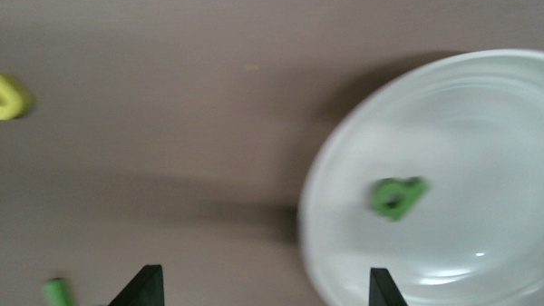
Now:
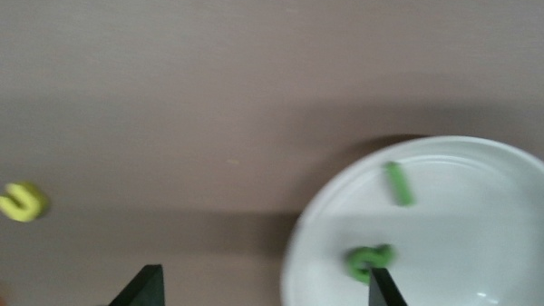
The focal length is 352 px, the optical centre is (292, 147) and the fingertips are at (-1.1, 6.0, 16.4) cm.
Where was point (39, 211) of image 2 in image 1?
[20, 111]
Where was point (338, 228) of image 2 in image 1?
[363, 159]
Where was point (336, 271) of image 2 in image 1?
[359, 207]
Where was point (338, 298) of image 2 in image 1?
[360, 235]
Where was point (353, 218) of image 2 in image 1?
[383, 146]
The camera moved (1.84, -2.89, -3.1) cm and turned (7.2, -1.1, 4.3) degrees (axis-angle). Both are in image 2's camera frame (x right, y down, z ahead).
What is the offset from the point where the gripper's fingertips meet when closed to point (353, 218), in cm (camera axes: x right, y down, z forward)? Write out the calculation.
In image 1: (383, 146)
Lens distortion: small
Without the rotation = (383, 146) rotated by (-7.2, 1.1, -4.3) degrees = (392, 183)
Disparity in x = 392 - 353 = 39 px
Pixels from centre = 392 - 292 = 100 px
Depth = (focal length * move right - pixels from centre * move ahead) / disparity = (352 * 1.84 - 100 * (-3.1)) / 39 = (647.68 - (-310)) / 39 = 957.68 / 39 = 24.6 cm
Right of the camera = (x - centre x) * depth / focal length = (353 - 292) * 24.6 / 352 = 4.3 cm
Down from the camera = (y - centre y) * depth / focal length = (218 - 147) * 24.6 / 352 = 5.0 cm
Offset = (right, down, depth) - fingertips = (4.3, 5.0, 24.6) - (-1.1, 6.0, 16.4) = (5.4, -1.0, 8.2) cm
Would closing now pinch that exact spot? no
